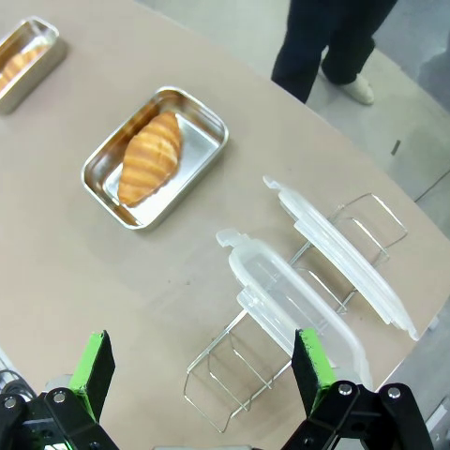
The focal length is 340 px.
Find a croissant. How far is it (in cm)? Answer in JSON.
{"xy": [153, 154], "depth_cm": 43.9}
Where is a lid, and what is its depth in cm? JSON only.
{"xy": [311, 224], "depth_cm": 28.0}
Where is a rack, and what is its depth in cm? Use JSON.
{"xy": [342, 215], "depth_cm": 42.4}
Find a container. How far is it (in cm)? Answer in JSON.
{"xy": [34, 35], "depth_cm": 57.1}
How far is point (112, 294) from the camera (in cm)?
46.0
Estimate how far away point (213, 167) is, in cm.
46.6
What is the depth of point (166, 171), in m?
0.45
